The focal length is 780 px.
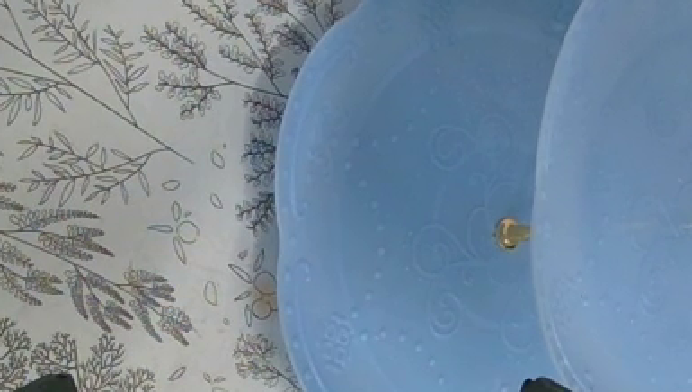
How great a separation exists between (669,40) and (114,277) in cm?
20.2

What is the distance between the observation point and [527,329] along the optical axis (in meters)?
0.359

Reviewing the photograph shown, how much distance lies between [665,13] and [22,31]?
0.685 ft

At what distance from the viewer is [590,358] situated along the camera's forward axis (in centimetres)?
22.9

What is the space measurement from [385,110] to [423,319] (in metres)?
0.089

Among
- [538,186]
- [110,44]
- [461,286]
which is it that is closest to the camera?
[538,186]

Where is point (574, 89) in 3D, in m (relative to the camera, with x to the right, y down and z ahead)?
(0.065, -0.030, 0.229)

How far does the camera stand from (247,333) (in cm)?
28.9

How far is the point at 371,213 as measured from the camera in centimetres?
31.8

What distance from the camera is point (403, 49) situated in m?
0.330

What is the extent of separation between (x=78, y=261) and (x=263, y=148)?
0.272 feet

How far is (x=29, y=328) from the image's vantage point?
0.247m

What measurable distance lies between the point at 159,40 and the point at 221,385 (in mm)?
127

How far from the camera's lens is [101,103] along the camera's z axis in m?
0.267

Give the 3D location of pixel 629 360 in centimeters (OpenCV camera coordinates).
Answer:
(9.0, 5.2, 24.4)

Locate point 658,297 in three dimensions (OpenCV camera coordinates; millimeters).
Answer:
(103, 34, 256)

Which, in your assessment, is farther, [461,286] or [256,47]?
[461,286]

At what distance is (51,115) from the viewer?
258 mm

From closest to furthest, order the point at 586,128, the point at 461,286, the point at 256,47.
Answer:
1. the point at 586,128
2. the point at 256,47
3. the point at 461,286

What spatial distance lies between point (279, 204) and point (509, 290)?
130mm

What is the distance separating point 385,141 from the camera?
324 mm

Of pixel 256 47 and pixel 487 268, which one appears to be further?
pixel 487 268

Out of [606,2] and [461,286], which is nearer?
[606,2]
